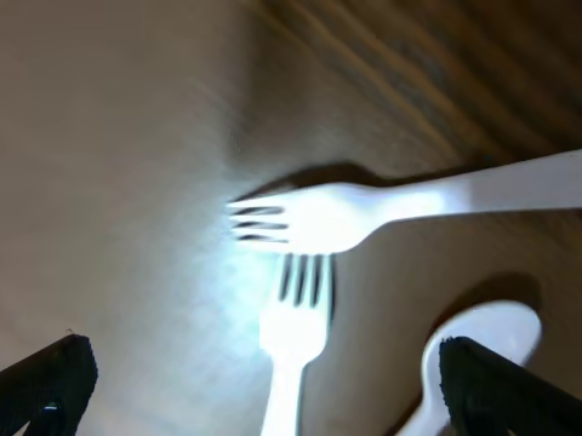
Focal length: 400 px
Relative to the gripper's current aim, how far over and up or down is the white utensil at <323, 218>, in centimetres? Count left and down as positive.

(-2, -1)

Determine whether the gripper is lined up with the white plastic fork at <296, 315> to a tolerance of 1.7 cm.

No.

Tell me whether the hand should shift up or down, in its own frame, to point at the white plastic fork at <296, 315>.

down

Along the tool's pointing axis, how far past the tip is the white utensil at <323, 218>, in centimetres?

6

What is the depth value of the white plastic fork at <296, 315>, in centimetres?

16

